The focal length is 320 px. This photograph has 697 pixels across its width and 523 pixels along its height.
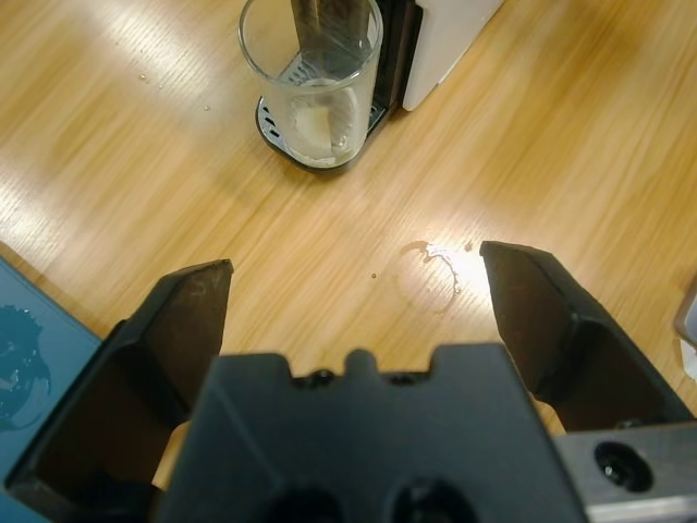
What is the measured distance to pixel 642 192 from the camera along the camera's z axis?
269mm

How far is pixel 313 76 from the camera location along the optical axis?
0.245 meters

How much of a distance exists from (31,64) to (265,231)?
0.264 meters

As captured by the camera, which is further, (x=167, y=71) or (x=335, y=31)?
(x=167, y=71)

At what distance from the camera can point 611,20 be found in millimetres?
292

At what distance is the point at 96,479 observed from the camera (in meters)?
0.062

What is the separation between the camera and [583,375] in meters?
0.078

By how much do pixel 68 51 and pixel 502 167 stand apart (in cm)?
39.0

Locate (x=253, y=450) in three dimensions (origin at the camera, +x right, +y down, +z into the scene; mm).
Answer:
(-14, 24, 45)

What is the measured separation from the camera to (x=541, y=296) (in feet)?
0.280

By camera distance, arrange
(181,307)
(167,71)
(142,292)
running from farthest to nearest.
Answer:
1. (167,71)
2. (142,292)
3. (181,307)

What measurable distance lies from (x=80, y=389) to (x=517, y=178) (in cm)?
29.9

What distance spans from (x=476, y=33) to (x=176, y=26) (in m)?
0.261

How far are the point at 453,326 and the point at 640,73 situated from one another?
29.3 cm

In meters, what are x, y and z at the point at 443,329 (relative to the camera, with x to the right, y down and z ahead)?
(0.068, 0.036, 0.250)

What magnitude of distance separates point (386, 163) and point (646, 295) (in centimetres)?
23.5

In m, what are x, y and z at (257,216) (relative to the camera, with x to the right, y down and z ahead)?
(-0.078, -0.053, 0.257)

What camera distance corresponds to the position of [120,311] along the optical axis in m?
0.244

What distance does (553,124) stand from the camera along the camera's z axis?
0.903ft

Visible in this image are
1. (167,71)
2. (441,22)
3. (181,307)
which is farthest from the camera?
(167,71)

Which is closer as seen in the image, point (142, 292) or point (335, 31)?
point (335, 31)

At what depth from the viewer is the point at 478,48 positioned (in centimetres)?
28.3
